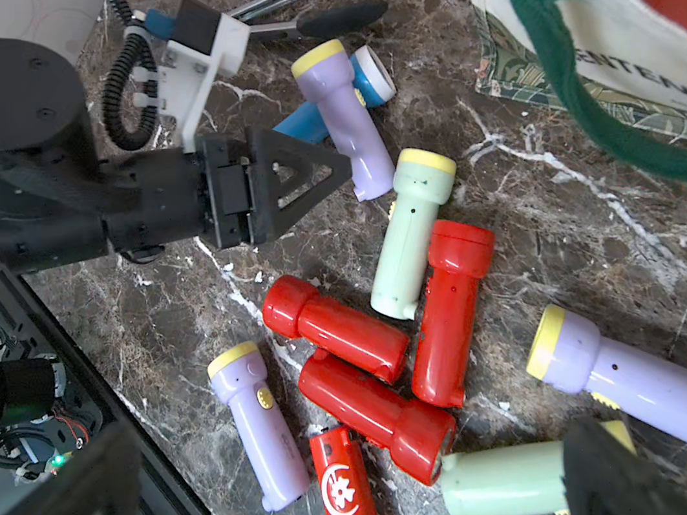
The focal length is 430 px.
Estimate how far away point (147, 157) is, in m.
0.259
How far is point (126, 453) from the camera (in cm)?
9.1
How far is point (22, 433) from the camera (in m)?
0.477
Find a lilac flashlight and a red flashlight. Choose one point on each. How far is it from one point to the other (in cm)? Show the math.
Lilac flashlight: pixel (237, 371), depth ≈ 36.3 cm
Red flashlight: pixel (461, 247), depth ≈ 30.5 cm
Offset in the image plane ≈ 20.1 cm
Depth offset = 36.3 − 30.5 = 5.8 cm
Distance = √(offset in the image plane² + depth offset²) = √(20.1² + 5.8²) = 20.9 cm
